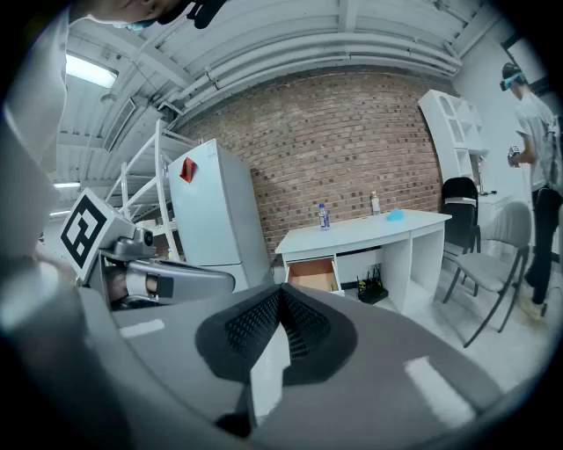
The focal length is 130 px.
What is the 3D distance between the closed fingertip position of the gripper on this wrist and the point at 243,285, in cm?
87.0

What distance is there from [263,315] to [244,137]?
1.610 meters

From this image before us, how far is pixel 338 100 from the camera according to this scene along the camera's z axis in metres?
1.052

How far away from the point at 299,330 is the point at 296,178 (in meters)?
1.288

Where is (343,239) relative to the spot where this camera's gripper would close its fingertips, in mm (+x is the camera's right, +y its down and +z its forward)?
(368, 64, 627)

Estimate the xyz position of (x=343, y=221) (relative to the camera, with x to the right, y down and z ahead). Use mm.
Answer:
(596, 14, 1216)

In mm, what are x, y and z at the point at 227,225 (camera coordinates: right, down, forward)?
(-340, 36, 796)

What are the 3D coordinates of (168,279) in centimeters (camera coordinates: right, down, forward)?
(-9.7, 5.2, 8.7)

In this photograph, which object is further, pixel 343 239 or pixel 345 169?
pixel 345 169

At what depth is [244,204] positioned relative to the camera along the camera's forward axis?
1.043 metres

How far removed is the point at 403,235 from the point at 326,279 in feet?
1.842

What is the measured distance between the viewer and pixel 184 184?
81.9 cm

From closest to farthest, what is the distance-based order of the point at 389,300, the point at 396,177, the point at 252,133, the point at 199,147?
the point at 199,147 → the point at 389,300 → the point at 396,177 → the point at 252,133

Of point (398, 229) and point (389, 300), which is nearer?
point (398, 229)

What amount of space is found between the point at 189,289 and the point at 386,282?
147.6 cm

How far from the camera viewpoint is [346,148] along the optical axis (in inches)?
44.40

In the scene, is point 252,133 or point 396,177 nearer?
point 396,177

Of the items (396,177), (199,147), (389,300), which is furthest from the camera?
(396,177)

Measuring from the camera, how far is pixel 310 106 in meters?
1.117

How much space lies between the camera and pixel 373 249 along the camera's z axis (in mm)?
1109

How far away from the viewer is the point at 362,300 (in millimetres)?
1016

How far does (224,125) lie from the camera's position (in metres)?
1.324

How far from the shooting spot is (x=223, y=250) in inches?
32.61

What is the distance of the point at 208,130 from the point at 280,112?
3.082 feet

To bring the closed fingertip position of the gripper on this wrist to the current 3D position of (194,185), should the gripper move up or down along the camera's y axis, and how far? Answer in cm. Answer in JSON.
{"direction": "up", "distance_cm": 28.4}

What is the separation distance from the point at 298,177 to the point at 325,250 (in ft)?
2.558

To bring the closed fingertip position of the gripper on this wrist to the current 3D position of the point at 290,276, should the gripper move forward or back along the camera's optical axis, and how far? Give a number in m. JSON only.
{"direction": "forward", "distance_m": 0.713}
